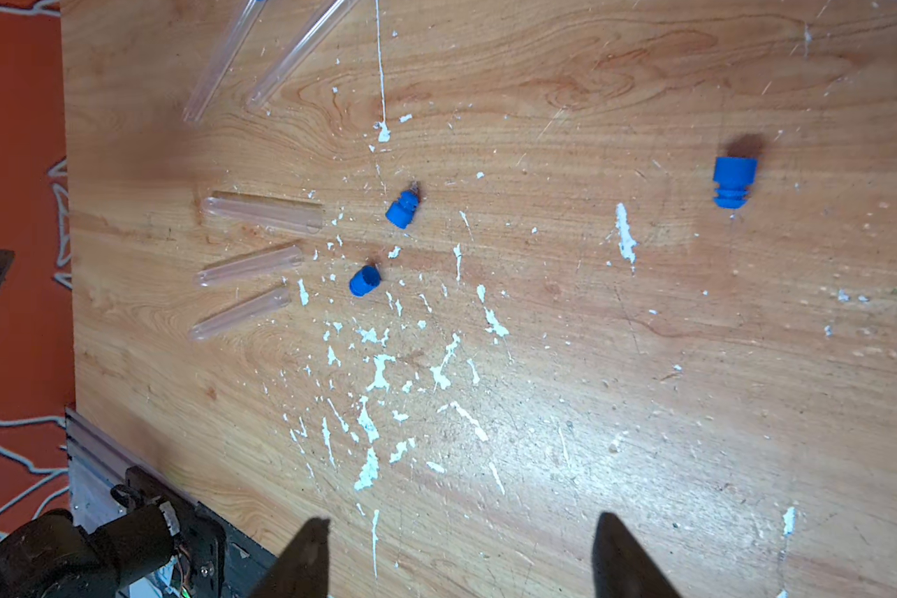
<question>From the wrist camera's view, on which side of the gripper, right or left, could another object sit while sharing the bare tube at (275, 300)'s side?</question>
<answer>Left</answer>
<question>If the photo were mistakenly rotated 180 degrees and then flipped top-to-bottom, which side of centre would the blue stopper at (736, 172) be on, right or left?</question>
<answer>Left</answer>
<question>Once the photo is flipped top to bottom, which side of the frame holds the blue stopper, right or left?</question>
<answer>Right</answer>
<question>If the next step is grabbing the bare tube, which way, left or right in the camera image, should the gripper head?</question>
<answer>Left</answer>
<question>Trimming the image from the bottom edge upward, which of the blue stopper or the bare tube stays visible longer?</question>
<answer>The blue stopper</answer>
